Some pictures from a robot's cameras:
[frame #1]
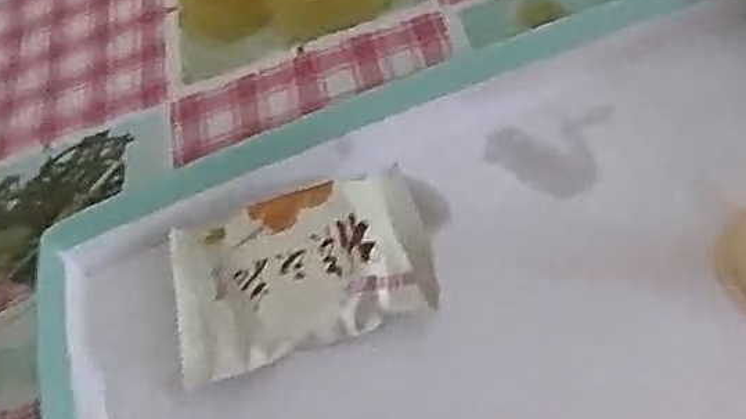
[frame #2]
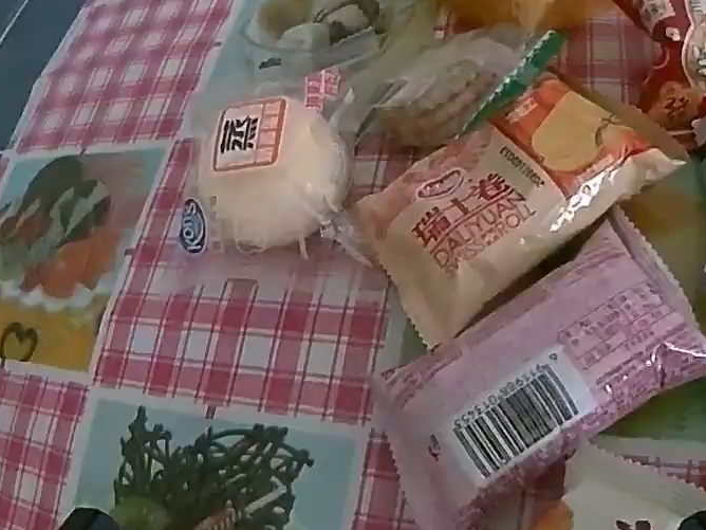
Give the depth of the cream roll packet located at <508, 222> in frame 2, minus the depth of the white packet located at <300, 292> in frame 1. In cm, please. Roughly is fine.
-6 cm

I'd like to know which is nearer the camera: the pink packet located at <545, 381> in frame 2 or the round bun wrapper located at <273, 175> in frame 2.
the pink packet

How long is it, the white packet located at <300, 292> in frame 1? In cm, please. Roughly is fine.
~9 cm

